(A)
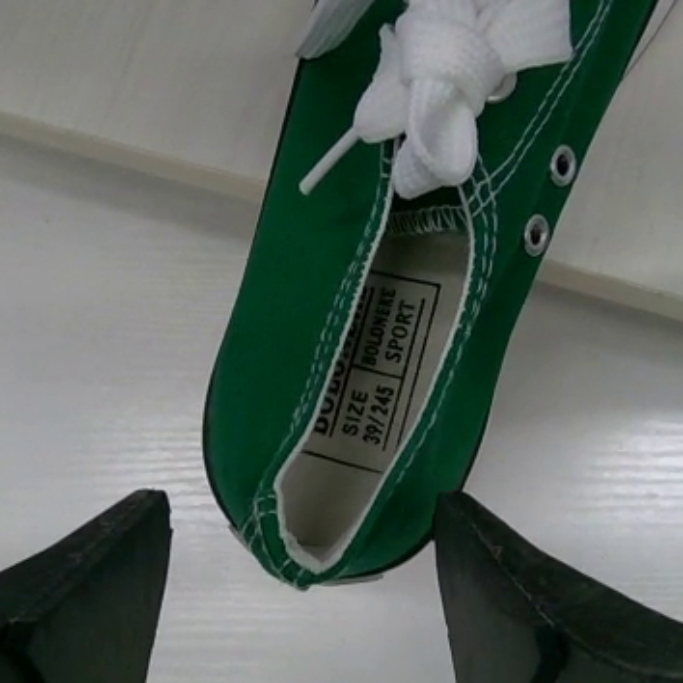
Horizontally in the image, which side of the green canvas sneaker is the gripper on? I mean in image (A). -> Left
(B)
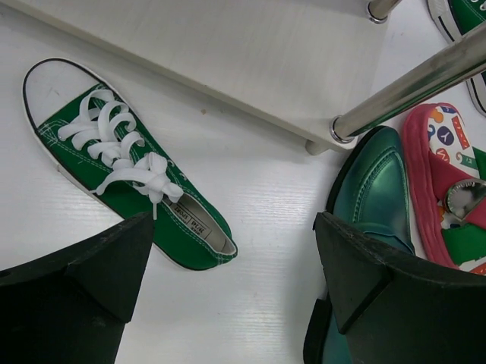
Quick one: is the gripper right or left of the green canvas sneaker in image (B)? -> Right
